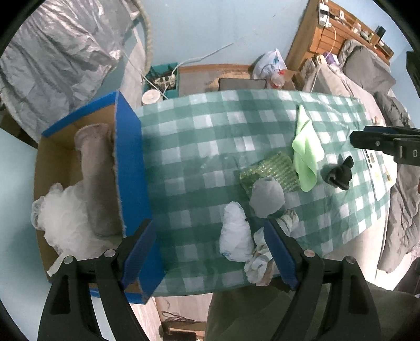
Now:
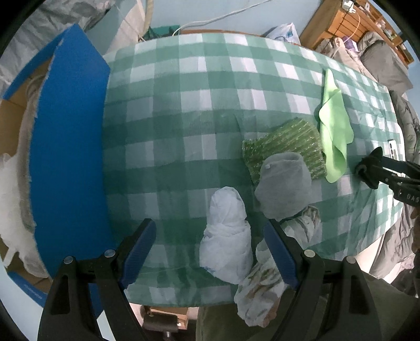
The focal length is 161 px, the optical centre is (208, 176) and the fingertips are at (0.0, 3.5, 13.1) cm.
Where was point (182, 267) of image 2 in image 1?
[208, 258]
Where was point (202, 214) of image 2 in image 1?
[219, 221]
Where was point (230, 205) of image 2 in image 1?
[235, 211]
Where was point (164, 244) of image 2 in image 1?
[195, 243]
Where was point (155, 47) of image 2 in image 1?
[173, 106]
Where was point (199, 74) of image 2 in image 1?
[208, 129]
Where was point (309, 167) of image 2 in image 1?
[286, 183]
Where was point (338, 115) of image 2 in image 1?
[308, 141]
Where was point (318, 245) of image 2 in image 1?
[303, 237]
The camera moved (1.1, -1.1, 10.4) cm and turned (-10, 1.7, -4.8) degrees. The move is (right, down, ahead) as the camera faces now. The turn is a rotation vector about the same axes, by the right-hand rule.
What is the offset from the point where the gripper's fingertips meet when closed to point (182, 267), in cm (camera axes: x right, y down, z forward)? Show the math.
In image 1: (208, 258)
Lens distortion: noticeable, but triangulation still works here
With the camera's turn undone = (208, 258) rotated by (10, -1.7, 4.8) degrees = (198, 225)
Parallax in y = 225 - 267 = -42 px
Pixels from centre = 225 - 176 = 49 px
Depth = (focal length * move down - pixels from centre * move ahead) / parallax = (161 * (-1.1) - 49 * 10.4) / (-42) = (-177.1 - 509.6) / (-42) = -686.7 / (-42) = 16.4 cm
Right of the camera: about -3.0 cm
Down from the camera: about 10.6 cm
Offset = (right, down, depth) - fingertips = (-3.0, 10.6, 16.4) - (0.0, 3.5, 13.1) = (-3.0, 7.1, 3.3) cm
Is that point where the fingertips would close? no
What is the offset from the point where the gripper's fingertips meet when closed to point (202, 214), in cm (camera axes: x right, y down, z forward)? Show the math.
In image 1: (219, 221)
Lens distortion: small
With the camera's turn undone = (219, 221) rotated by (10, -1.7, 4.8) degrees = (211, 192)
Parallax in y = 192 - 214 = -22 px
Pixels from centre = 192 - 176 = 16 px
Depth = (focal length * move down - pixels from centre * move ahead) / parallax = (161 * (-1.1) - 16 * 10.4) / (-22) = (-177.1 - 166.4) / (-22) = -343.5 / (-22) = 15.6 cm
Right of the camera = (x - centre x) * depth / focal length = (202 - 208) * 15.6 / 161 = -0.6 cm
Down from the camera = (y - centre y) * depth / focal length = (214 - 176) * 15.6 / 161 = 3.7 cm
Offset = (right, down, depth) - fingertips = (-0.6, 3.7, 15.6) - (0.0, 3.5, 13.1) = (-0.6, 0.2, 2.5) cm
Is that point where the fingertips would close? no
